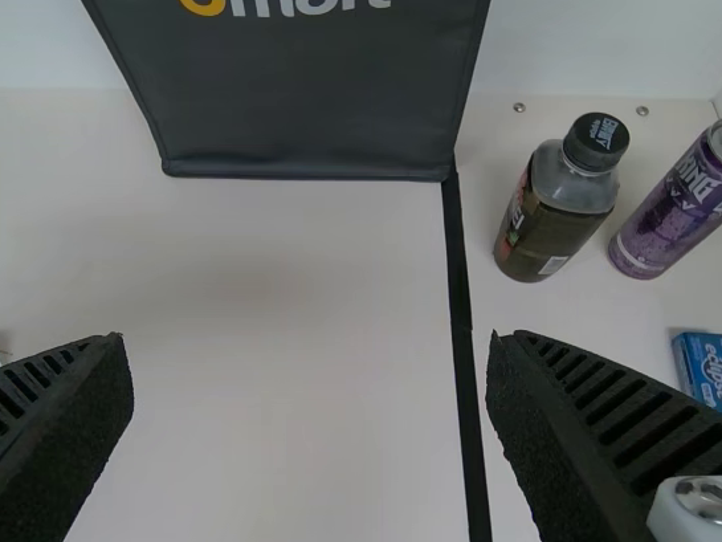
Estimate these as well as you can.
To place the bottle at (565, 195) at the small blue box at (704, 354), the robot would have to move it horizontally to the right in the image.
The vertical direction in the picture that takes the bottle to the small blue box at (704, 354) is down.
